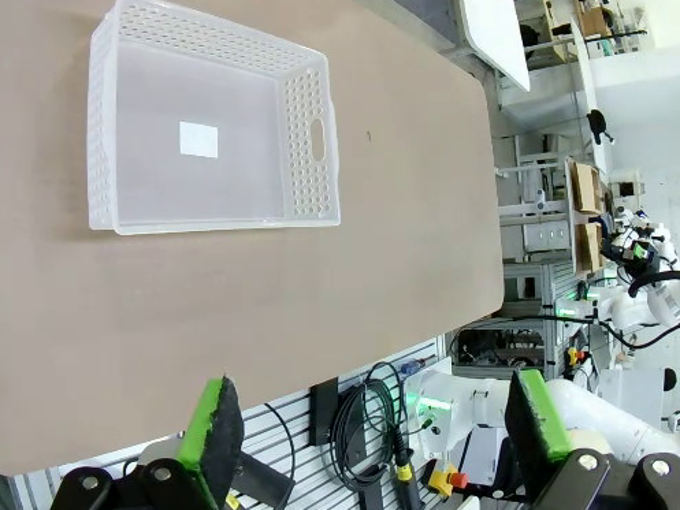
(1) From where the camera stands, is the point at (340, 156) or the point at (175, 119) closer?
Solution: The point at (175, 119)
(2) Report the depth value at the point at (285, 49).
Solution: 533mm
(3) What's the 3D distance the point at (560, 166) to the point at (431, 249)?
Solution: 3481mm
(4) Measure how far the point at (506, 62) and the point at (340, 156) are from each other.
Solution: 1044mm
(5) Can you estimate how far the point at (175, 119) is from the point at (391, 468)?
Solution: 848mm
